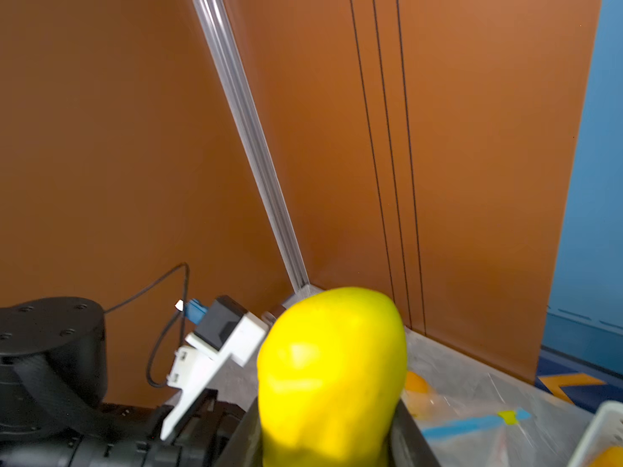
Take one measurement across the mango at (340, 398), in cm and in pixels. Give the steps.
Physical size ≈ 3.9 cm
Edge pixels: (258, 398), (399, 398)
Size in pixels = 399 - 258 = 141 px
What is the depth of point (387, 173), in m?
0.508
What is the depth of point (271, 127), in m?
0.662
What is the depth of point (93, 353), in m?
0.186
